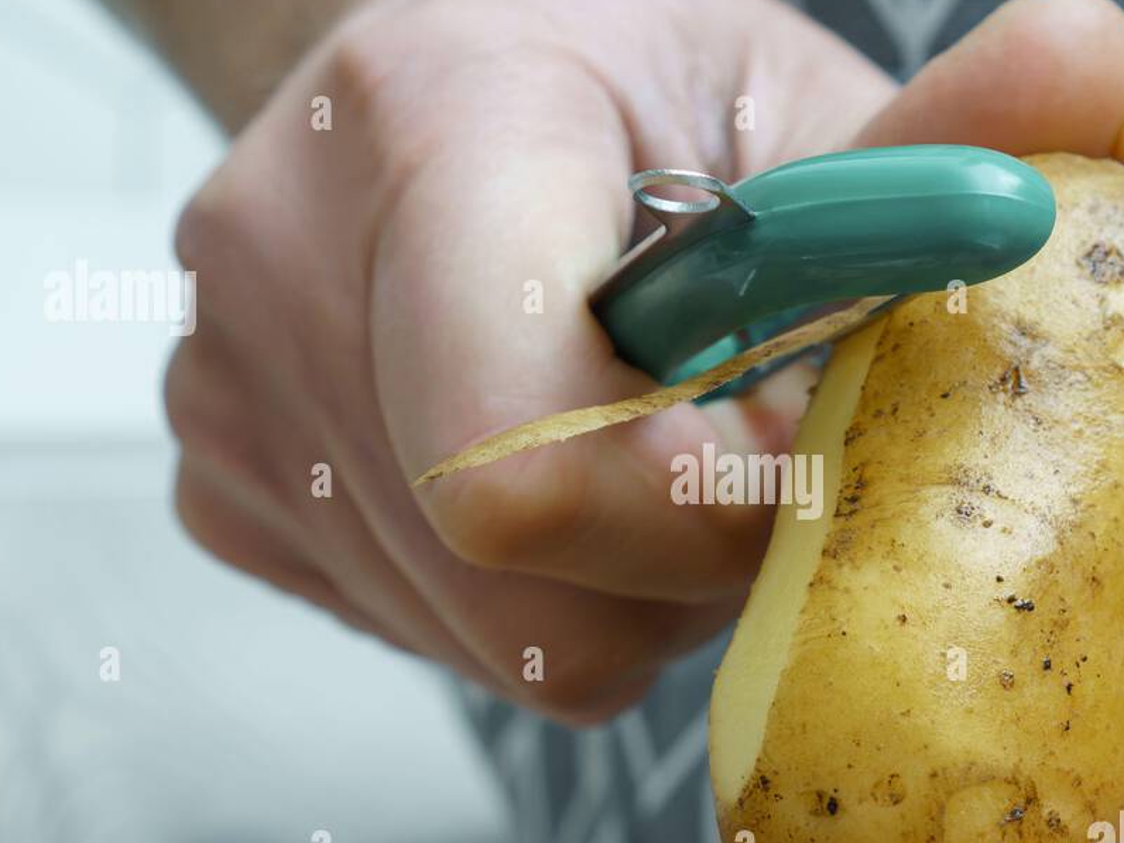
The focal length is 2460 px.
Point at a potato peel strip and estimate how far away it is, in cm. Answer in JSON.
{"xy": [655, 398], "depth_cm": 30.9}
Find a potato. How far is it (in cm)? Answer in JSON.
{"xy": [986, 579], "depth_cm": 30.2}
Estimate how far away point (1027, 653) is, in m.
0.302
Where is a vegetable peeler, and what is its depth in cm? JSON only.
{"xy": [812, 244], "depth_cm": 29.7}
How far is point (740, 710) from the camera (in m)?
0.308
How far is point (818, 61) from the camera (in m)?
0.406
